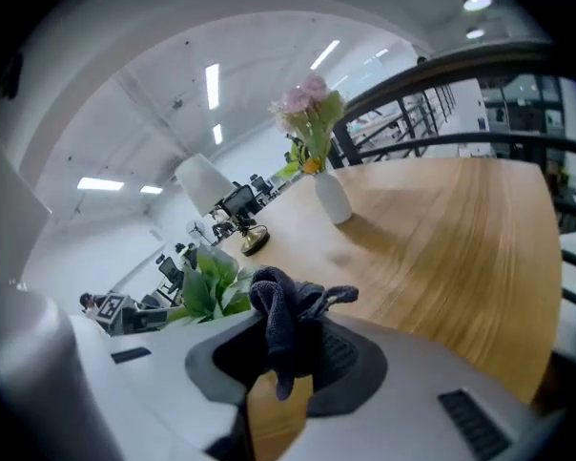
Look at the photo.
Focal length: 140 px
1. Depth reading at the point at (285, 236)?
about 465 millimetres
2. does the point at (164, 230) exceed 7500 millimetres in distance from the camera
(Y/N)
N
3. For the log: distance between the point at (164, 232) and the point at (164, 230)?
about 77 millimetres
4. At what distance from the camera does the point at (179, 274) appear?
about 2860 millimetres
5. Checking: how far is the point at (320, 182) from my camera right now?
about 297 millimetres
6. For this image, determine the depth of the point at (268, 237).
about 531 millimetres
